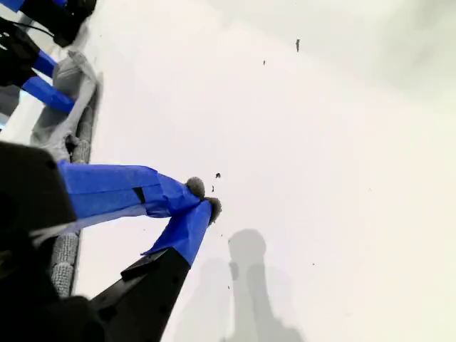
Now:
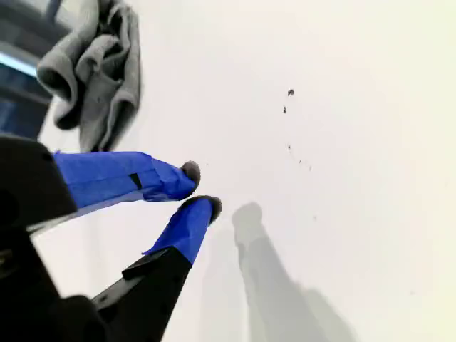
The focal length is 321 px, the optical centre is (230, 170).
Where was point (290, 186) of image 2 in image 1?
[212, 254]
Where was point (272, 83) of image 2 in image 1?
[206, 165]
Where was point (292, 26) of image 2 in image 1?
[225, 121]
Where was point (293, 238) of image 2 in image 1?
[211, 300]
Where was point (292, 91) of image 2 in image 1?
[221, 174]
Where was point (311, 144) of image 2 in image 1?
[231, 221]
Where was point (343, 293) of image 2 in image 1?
out of view
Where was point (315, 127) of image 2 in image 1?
[235, 208]
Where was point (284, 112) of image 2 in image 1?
[213, 190]
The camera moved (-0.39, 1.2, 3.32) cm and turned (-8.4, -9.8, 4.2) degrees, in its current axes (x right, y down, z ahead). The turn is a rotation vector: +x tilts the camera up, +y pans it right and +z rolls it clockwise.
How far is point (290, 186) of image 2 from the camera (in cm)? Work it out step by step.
Match in image 1: (212, 254)
Lens distortion: small
With the camera's turn undone = (212, 254) rotated by (8.4, 9.8, -4.2) degrees = (271, 205)
Shift in x = 271 − 290 = -19 px
Pixels from centre = 271 − 230 = 41 px
Depth = (focal length × move right − pixels from centre × move ahead) / shift = (321 × (-0.39) − 41 × 3.32) / (-19) = (-125.19 − 136.12) / (-19) = -261.31 / (-19) = 13.8 cm
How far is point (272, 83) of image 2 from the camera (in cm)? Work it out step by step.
Match in image 1: (206, 165)
Lens distortion: small
With the camera's turn undone = (206, 165) rotated by (8.4, 9.8, -4.2) degrees = (259, 117)
Shift in y = 117 − 83 = 34 px
Pixels from centre = 117 − 170 = -53 px
Depth = (focal length × move down − pixels from centre × move ahead) / shift = (321 × 1.2 − (-53) × 3.32) / 34 = (385.2 − (-175.96)) / 34 = 561.16 / 34 = 16.5 cm
